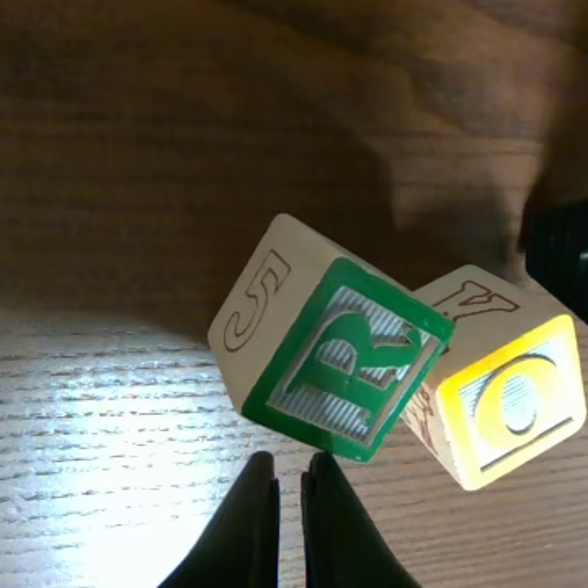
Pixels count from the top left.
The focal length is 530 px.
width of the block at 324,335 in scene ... 3.8 centimeters
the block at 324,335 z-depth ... 8.2 centimeters
